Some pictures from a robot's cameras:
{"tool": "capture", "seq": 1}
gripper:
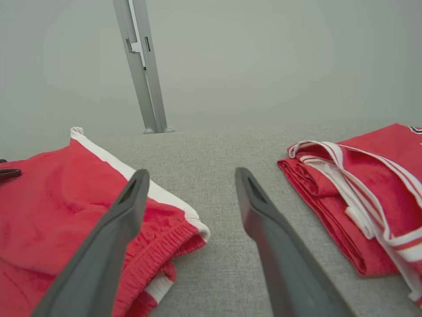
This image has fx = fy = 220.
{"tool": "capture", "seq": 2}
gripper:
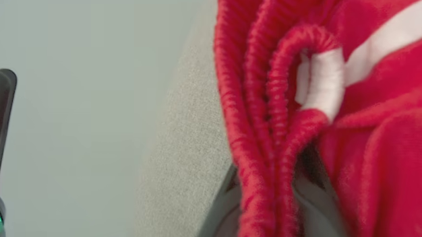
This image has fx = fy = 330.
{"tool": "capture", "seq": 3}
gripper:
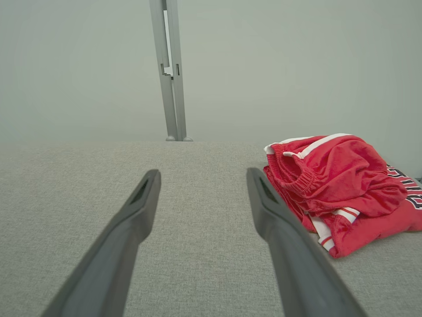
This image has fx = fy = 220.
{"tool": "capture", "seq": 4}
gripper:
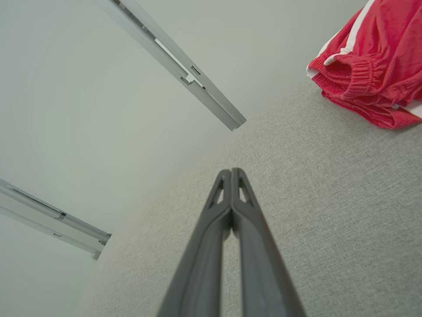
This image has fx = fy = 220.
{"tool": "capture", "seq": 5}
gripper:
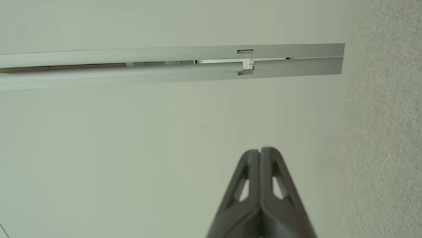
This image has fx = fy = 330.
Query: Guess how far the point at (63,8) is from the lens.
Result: about 71.0 cm
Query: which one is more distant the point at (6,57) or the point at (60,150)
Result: the point at (60,150)
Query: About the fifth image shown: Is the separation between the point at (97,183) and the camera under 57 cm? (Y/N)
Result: N
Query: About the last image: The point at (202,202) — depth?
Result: about 96.7 cm
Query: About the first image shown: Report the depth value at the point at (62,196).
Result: about 20.7 cm
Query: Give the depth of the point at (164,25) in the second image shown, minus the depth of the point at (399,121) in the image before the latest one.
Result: 86.8 cm
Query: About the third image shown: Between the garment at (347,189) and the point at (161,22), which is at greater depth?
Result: the point at (161,22)
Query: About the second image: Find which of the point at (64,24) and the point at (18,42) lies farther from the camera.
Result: the point at (64,24)
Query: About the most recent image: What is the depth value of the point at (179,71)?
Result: about 76.0 cm
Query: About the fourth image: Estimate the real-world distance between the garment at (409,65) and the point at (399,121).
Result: about 5.0 cm
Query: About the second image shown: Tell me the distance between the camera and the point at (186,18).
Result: about 107.0 cm
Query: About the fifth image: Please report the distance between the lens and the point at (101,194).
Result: about 96.5 cm
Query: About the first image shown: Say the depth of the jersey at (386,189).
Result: about 20.6 cm
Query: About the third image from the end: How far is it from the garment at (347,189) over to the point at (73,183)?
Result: about 42.6 cm
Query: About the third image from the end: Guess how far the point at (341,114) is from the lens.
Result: about 75.4 cm
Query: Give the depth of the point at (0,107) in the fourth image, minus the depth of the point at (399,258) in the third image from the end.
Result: 58.0 cm
